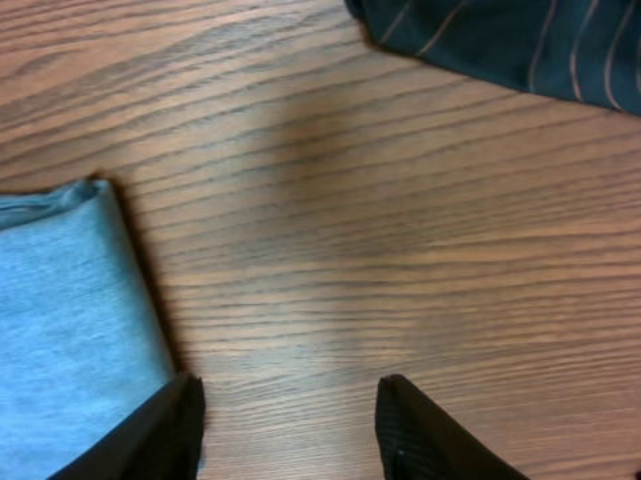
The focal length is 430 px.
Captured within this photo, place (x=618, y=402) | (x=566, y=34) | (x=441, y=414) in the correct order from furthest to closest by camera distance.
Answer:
(x=618, y=402), (x=566, y=34), (x=441, y=414)

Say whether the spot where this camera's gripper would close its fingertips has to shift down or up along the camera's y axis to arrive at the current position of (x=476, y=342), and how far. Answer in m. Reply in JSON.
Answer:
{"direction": "down", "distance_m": 0.024}

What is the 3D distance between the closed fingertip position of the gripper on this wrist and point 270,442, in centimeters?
20.8

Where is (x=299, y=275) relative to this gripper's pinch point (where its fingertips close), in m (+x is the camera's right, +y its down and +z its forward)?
(-0.004, -0.015, 0.141)

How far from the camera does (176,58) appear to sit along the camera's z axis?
0.634 feet

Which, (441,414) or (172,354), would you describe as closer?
(441,414)

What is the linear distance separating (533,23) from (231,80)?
0.14 metres

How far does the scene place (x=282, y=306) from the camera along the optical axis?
0.794 feet

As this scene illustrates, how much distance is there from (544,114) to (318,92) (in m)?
0.11

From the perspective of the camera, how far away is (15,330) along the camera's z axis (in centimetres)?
23.6

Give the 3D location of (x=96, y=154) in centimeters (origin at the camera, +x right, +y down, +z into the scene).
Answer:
(-11.1, -4.3, 20.6)

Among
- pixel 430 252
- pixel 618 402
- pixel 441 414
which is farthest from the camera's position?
pixel 618 402

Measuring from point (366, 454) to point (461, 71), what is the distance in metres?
0.23

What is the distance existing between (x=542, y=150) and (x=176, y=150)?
0.587 ft

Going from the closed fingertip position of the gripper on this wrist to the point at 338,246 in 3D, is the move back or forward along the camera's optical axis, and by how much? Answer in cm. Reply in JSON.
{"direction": "forward", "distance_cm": 13.6}

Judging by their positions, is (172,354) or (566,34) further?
(172,354)

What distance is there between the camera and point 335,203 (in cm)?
22.2

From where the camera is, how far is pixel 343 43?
0.20 metres

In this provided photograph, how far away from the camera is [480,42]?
0.19 metres

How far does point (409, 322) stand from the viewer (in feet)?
0.82

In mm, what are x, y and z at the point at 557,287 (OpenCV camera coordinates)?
(129, 26, 246)

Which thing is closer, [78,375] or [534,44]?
[534,44]

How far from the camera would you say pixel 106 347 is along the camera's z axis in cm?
23.8

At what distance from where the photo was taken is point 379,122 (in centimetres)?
20.9

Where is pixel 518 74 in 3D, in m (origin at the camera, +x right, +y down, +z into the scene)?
(0.089, -0.075, 0.201)

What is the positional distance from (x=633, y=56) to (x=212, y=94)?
0.610 feet

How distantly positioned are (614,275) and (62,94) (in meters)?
0.30
